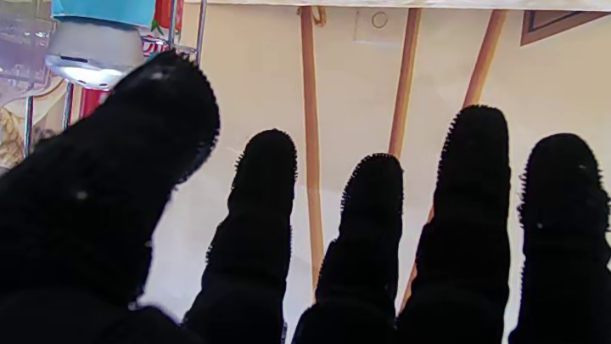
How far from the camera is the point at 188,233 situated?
1.552 ft

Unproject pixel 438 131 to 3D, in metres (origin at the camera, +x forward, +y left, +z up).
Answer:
(0.389, -0.113, 0.035)

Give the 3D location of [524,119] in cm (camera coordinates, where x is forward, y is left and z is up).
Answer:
(36.4, -17.5, 4.2)

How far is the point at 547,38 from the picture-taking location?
35.3 cm

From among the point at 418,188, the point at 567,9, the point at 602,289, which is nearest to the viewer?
the point at 602,289

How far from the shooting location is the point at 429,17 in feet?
1.274

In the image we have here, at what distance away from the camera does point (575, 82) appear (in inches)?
13.69

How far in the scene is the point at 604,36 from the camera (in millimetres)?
337

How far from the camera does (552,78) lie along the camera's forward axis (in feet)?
1.160

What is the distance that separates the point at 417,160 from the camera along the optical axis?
394 millimetres

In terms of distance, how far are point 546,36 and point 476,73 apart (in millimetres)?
58

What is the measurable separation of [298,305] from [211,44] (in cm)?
27.0

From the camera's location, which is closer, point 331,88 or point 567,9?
point 567,9

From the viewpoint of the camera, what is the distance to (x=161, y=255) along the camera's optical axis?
1.588ft

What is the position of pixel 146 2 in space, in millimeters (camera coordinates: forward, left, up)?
(185, 65, 69)

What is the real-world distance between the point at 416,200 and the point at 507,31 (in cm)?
15.6

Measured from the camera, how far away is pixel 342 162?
0.420m

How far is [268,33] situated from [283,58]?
0.030 metres

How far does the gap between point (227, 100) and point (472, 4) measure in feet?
0.791

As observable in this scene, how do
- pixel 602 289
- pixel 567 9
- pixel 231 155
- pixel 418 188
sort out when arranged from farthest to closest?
pixel 231 155
pixel 418 188
pixel 567 9
pixel 602 289

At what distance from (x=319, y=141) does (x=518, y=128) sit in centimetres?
16.9

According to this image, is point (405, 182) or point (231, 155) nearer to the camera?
point (405, 182)
